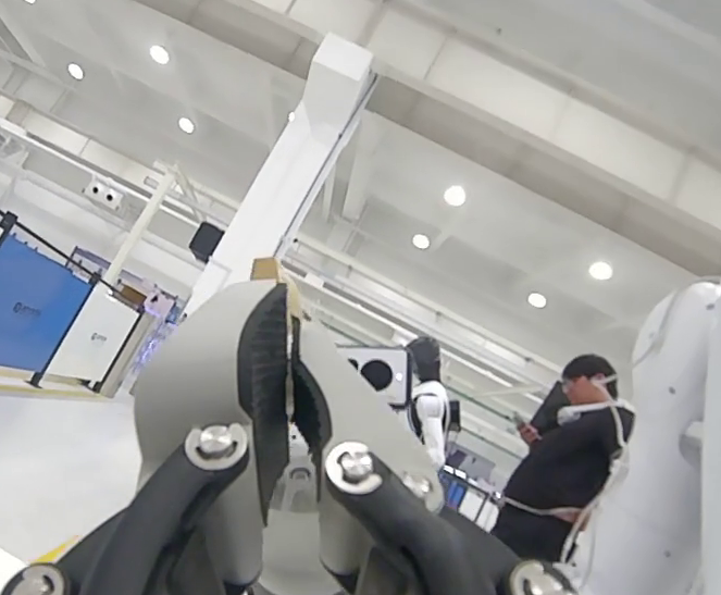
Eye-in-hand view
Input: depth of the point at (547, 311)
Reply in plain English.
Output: The depth is 8.54 metres.
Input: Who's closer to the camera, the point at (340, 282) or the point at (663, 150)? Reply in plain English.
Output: Looks like the point at (663, 150).
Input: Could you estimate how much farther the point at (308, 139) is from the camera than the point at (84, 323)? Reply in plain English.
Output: 1.81 metres.
